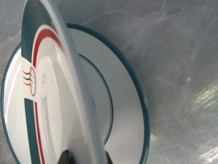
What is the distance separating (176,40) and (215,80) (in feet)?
0.137

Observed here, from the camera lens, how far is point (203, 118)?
0.140 meters

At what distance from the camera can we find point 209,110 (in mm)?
138

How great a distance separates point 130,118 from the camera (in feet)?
0.454

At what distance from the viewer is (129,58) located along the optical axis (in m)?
0.152

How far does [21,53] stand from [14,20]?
7.5 centimetres

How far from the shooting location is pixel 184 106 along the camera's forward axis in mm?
143

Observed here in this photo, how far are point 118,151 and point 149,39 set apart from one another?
100mm

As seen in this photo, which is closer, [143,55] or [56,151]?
[56,151]

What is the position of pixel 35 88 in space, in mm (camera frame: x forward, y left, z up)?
(147, 76, -6)

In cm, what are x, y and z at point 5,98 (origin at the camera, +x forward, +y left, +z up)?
(17.9, 13.3, -2.0)

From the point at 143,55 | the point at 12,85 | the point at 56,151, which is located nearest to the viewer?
the point at 56,151

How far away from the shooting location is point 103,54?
0.137 metres

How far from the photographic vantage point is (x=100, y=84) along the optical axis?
147mm

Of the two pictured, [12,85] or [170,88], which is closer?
[170,88]

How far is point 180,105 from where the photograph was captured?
14.4 centimetres

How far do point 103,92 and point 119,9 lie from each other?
0.078 meters
